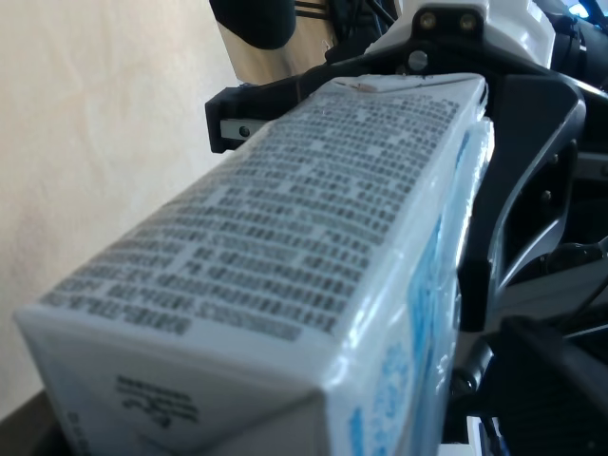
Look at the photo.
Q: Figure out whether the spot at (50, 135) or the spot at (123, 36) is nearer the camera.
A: spot at (50, 135)
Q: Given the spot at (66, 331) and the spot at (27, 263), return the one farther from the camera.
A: spot at (27, 263)
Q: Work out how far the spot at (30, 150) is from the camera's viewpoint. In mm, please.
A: 360
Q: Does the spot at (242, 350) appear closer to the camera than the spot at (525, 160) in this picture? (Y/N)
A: Y
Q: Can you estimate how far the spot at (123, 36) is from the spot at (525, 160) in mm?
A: 436
